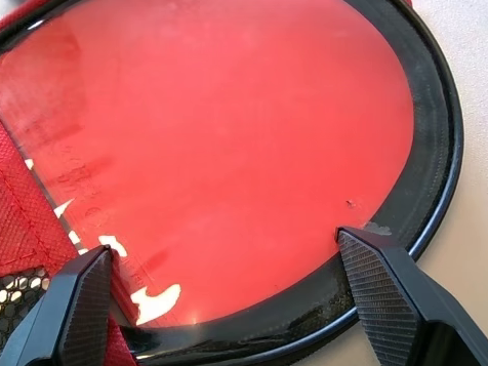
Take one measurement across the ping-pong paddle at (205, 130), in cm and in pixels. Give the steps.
True span ≈ 13.6 cm
Edges: (66, 219), (371, 25)
Apparent span = sqrt((371 - 66)^2 + (219 - 25)^2) = 361 px
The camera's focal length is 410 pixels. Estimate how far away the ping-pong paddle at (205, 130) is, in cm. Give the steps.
Depth = focal length * true span / apparent span = 410 * 13.6 / 361 = 15.4 cm
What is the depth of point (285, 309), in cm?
12.1
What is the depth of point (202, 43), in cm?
15.1
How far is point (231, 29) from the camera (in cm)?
15.2
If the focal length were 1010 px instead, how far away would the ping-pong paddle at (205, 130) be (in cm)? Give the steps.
Depth = focal length * true span / apparent span = 1010 * 13.6 / 361 = 38.0 cm
